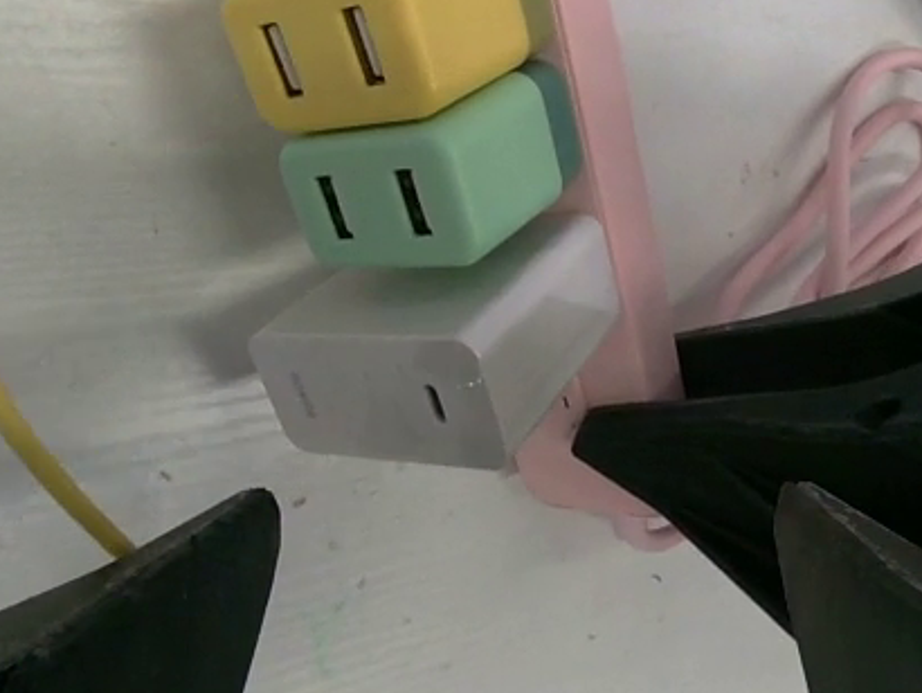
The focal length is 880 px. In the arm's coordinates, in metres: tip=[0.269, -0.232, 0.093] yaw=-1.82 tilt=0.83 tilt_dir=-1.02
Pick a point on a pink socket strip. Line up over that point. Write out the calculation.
Pink socket strip: pixel (574, 77)
Spot straight below the gripper: (474, 465)
Error right in the picture ~ 0.033 m
Error up in the picture ~ 0.068 m
Picture right, in the arm's axes = (cos(yaw), sin(yaw)) = (cos(-1.82), sin(-1.82)) = (-0.247, -0.969)
Picture up, in the arm's axes = (-sin(yaw), cos(yaw)) = (0.969, -0.247)
Move = error right * picture right + error up * picture up = 0.033 * (-0.247, -0.969) + 0.068 * (0.969, -0.247) = (0.058, -0.049) m
Target = tip + move = (0.269, -0.232) + (0.058, -0.049) = (0.327, -0.281) m
Length of the move = sqrt(0.058**2 + (-0.049)**2) = 0.076 m
Lined up already (within 0.02 m)? 0.076 >= 0.02, so no
